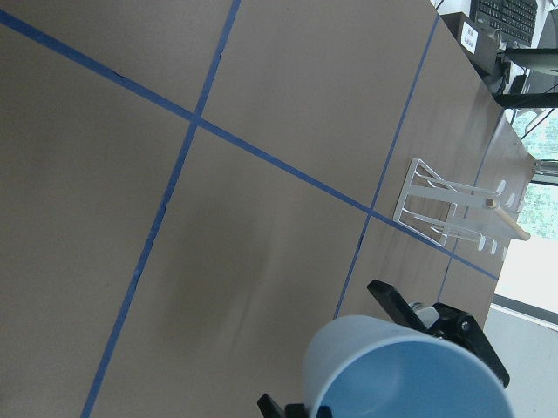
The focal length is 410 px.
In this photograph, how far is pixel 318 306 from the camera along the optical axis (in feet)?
2.252

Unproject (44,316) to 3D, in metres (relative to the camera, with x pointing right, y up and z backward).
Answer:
(-0.229, -0.103, -0.394)

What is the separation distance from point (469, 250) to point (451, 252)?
0.115 m

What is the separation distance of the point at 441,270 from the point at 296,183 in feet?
1.879

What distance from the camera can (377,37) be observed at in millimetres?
655

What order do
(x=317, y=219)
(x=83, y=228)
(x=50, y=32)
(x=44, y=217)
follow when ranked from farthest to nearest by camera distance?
(x=317, y=219) > (x=83, y=228) > (x=44, y=217) > (x=50, y=32)

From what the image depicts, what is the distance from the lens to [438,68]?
79.9 centimetres

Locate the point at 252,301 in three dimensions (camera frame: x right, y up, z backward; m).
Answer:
(-0.039, -0.129, -0.579)

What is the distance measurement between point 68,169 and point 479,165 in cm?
95.5

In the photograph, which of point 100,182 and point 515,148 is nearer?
point 100,182

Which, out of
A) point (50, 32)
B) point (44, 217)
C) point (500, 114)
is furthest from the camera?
point (500, 114)

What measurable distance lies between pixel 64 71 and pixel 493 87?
3.602 feet

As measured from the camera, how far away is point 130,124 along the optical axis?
1.361 ft

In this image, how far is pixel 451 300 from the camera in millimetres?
1061

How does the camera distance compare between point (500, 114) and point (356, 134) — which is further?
point (500, 114)

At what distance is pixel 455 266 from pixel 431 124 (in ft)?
1.351

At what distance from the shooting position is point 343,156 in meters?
0.653

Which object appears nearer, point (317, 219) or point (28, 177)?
point (28, 177)

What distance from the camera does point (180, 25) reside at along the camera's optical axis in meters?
0.431

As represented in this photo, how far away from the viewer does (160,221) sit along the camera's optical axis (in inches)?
18.06

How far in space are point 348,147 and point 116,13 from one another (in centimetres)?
39.1

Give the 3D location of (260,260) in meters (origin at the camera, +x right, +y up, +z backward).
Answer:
(-0.027, -0.070, -0.574)

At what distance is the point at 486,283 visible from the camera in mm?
1217
